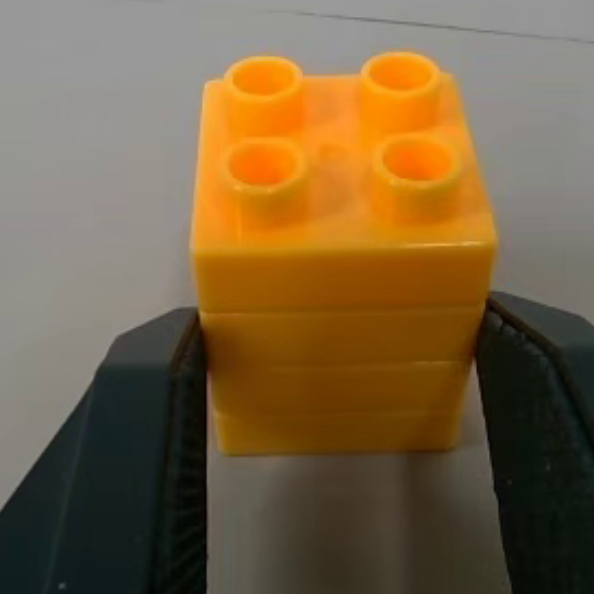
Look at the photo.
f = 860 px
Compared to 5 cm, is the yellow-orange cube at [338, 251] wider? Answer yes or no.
no
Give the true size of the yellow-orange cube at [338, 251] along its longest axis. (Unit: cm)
I'd guess 4.5 cm.
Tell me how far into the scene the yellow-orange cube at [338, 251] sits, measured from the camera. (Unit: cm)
Around 8.6 cm.
